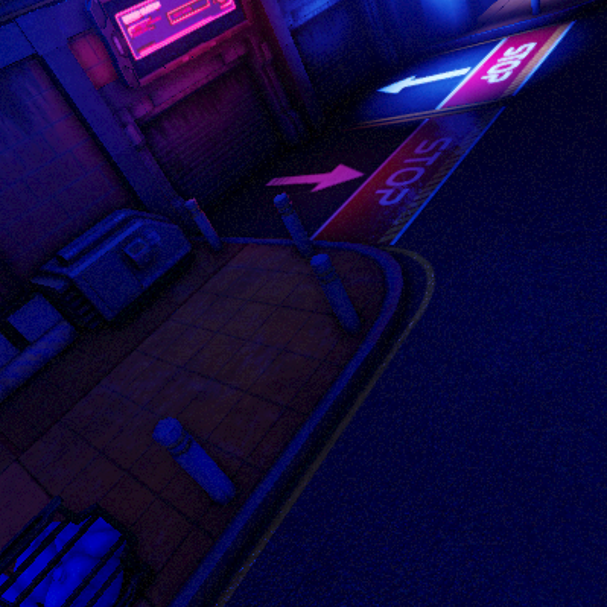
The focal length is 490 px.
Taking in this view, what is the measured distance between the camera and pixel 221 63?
11.6 m

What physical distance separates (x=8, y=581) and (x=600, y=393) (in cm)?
479

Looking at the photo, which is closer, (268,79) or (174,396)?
(174,396)

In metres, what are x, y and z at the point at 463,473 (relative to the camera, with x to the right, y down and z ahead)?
(1.35, 1.43, 4.08)

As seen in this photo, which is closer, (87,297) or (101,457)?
(101,457)

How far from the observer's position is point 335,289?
5.40 meters

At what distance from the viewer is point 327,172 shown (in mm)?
10726

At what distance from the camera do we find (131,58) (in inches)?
366

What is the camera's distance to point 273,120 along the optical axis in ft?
43.0

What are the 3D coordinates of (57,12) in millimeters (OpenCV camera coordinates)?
(-4232, -5025, 8444)

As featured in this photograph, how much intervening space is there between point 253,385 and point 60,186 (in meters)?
5.95

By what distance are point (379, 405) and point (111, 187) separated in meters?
7.37

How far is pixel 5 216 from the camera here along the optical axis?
28.2 ft

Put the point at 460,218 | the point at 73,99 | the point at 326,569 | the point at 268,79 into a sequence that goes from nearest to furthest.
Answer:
the point at 326,569
the point at 460,218
the point at 73,99
the point at 268,79

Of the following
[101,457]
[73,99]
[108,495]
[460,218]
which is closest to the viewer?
[108,495]

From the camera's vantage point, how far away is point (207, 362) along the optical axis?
21.8 feet

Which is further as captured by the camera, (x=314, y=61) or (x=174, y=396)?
(x=314, y=61)

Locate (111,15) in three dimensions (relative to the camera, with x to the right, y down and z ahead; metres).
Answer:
(-3.45, -5.22, 8.82)

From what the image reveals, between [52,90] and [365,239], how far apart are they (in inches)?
246

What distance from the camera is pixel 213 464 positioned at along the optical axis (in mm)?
4537

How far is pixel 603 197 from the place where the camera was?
19.8 feet

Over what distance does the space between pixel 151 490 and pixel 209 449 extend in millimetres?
702

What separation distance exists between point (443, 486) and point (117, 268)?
21.0ft
